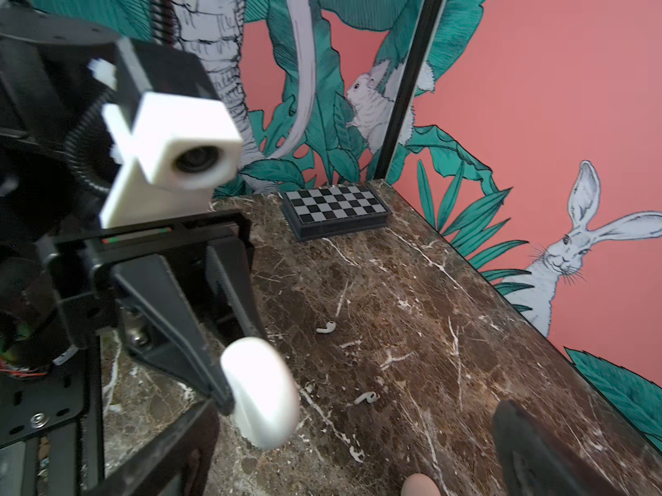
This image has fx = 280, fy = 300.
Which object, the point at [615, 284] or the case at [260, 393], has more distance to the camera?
It would be the point at [615, 284].
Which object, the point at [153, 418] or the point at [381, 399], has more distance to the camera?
It would be the point at [381, 399].
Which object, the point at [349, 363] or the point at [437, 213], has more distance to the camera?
It would be the point at [437, 213].
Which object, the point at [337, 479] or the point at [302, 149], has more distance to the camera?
It would be the point at [302, 149].
